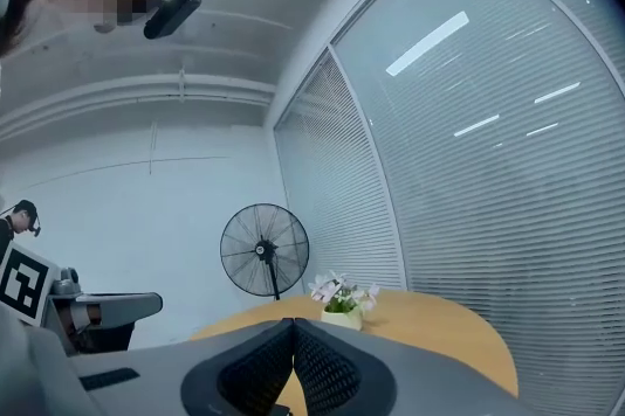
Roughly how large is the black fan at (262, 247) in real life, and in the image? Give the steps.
Actual size ≈ 78.2 cm
Edge pixels: (232, 217), (296, 282)
Apparent size = √((296 - 232)² + (282 - 217)²) = 91 px
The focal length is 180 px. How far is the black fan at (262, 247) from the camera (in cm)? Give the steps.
Depth = focal length × actual size / apparent size = 180 × 78.2 / 91 = 154.7 cm
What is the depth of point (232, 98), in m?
1.626
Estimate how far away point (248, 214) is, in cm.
147.9
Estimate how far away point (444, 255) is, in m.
0.613
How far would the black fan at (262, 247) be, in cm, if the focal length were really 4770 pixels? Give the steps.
Depth = focal length × actual size / apparent size = 4770 × 78.2 / 91 = 4099.1 cm
